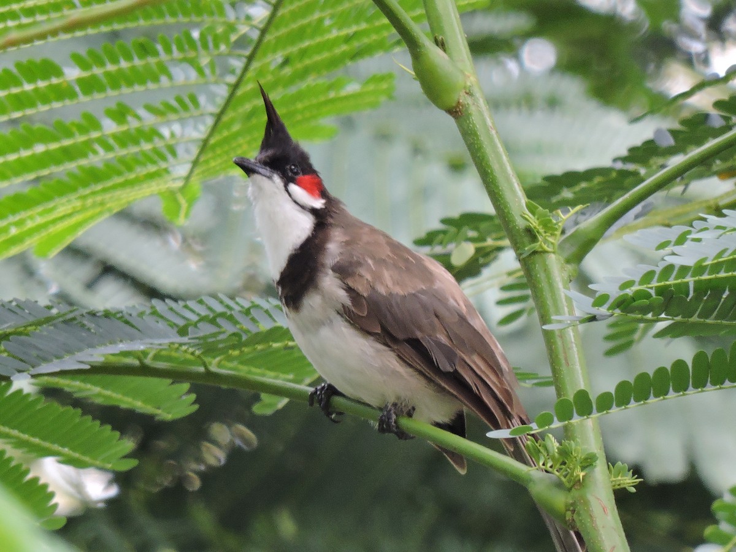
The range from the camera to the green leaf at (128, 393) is 445 mm.
